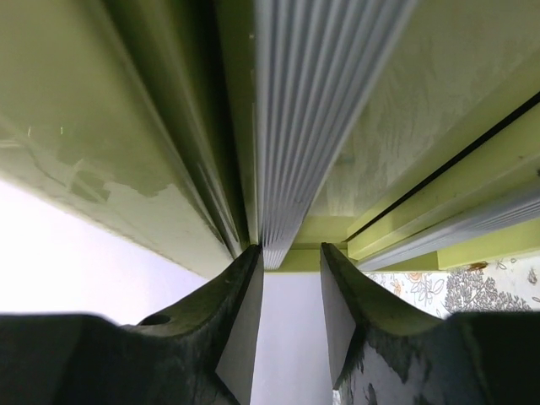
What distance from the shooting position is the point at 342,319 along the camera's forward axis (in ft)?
0.269

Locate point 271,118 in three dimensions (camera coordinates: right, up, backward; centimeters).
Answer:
(0.0, 1.7, -7.3)

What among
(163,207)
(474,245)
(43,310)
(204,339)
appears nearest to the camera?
(204,339)

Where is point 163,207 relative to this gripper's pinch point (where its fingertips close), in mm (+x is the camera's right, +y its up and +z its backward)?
(-40, 19, 41)

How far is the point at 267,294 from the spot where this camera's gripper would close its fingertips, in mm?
643

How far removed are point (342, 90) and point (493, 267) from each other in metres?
0.191

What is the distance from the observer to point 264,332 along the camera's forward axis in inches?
30.23

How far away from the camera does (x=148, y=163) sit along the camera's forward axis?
8.4cm

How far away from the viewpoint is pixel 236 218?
0.414 feet

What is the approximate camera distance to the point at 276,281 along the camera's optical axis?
76.8 cm

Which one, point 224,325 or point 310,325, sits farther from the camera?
point 310,325

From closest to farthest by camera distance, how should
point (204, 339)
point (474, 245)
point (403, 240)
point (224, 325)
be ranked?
point (204, 339)
point (224, 325)
point (403, 240)
point (474, 245)

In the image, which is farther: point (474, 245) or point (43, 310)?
point (43, 310)

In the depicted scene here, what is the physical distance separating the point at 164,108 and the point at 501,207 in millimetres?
102

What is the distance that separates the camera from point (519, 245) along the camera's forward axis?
0.588ft

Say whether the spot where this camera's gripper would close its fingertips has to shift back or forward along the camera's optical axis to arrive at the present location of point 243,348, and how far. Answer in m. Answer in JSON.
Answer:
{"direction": "back", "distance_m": 0.054}

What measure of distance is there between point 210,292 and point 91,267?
76.1 cm

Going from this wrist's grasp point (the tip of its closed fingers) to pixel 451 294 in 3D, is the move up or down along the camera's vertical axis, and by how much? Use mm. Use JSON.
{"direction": "down", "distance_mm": 46}

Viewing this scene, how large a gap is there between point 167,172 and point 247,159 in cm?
2.0

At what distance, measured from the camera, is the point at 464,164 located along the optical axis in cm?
10.8

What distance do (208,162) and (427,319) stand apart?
2.29 inches

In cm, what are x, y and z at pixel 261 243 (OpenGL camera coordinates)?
(-0.3, -1.7, -15.2)

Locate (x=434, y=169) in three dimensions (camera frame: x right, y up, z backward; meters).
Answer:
(0.053, 0.011, -0.114)

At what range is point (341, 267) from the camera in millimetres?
111

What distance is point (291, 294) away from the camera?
2.525 feet

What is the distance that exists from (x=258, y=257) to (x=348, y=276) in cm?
3.9

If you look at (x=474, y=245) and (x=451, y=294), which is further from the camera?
(x=451, y=294)
